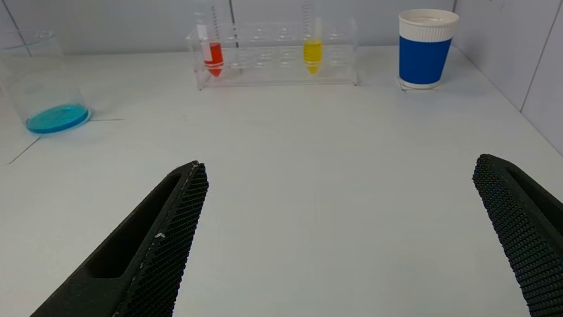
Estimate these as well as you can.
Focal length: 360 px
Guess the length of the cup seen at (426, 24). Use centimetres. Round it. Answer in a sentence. That's around 11 centimeters.
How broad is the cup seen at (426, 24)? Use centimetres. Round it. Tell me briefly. Best guess: 6 centimeters.
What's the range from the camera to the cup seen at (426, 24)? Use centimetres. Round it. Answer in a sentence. The depth is 44 centimeters.
